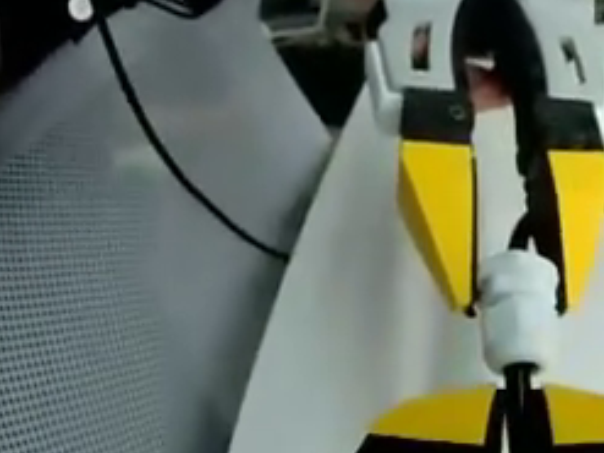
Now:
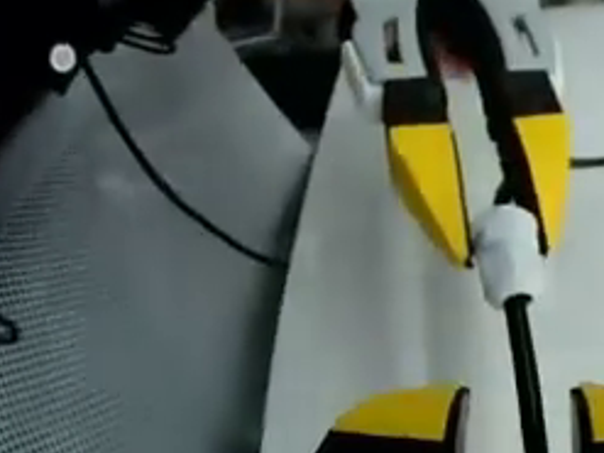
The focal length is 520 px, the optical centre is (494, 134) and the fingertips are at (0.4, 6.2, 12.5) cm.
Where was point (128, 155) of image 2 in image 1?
[134, 122]
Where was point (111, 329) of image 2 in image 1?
[98, 293]
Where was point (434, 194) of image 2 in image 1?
[441, 225]
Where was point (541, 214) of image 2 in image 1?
[564, 264]
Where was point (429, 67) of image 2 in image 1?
[458, 80]
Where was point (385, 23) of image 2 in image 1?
[416, 26]
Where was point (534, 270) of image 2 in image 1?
[545, 331]
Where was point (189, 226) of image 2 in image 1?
[190, 203]
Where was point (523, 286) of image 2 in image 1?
[529, 350]
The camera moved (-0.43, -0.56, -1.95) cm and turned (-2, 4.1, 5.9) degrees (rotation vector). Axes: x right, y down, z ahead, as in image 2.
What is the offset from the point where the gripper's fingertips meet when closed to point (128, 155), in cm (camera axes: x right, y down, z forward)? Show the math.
In image 1: (134, 122)
Lens distortion: too large to triangulate
Depth ≈ 23.7 cm
Right of the camera ≈ -20.4 cm
Down from the camera ≈ 1.2 cm
Offset = (right, down, depth) - fingertips = (-20.4, 1.2, 23.7) - (0.4, 6.2, 12.5) = (-20.8, -5.0, 11.2) cm
Between the fingers? no
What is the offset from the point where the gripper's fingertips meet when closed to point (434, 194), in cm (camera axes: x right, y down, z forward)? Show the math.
In image 1: (441, 225)
Lens distortion: small
Without the rotation = (441, 225) rotated by (2, -4.1, -5.9) degrees = (412, 214)
Disparity in x = 412 - 434 = -22 px
Pixels from centre = 412 - 494 = -82 px
Depth = (focal length × move right - pixels from centre × move ahead) / disparity = (520 × (-0.43) - (-82) × (-1.95)) / (-22) = (-223.6 - 159.9) / (-22) = -383.5 / (-22) = 17.4 cm
Right of the camera = (x - centre x) × depth / focal length = (434 - 494) × 17.4 / 520 = -2.0 cm
Down from the camera = (y - centre y) × depth / focal length = (194 - 134) × 17.4 / 520 = 2.0 cm
Offset = (right, down, depth) - fingertips = (-2.0, 2.0, 17.4) - (0.4, 6.2, 12.5) = (-2.4, -4.2, 4.9) cm
Between the fingers? no
